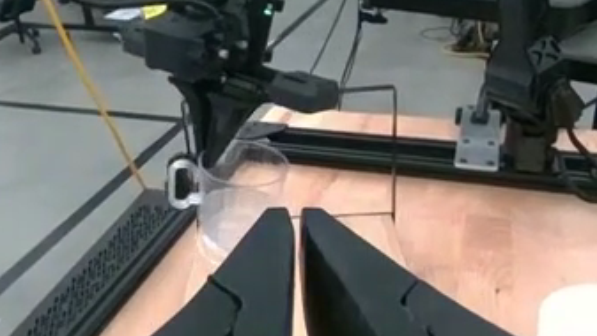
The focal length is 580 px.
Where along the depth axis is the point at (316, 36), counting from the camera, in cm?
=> about 439.1 centimetres
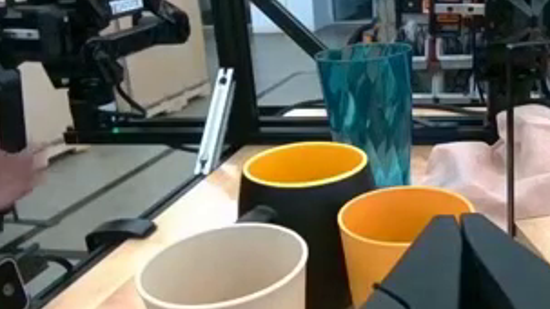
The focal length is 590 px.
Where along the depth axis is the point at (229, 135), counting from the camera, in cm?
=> about 80.8 centimetres
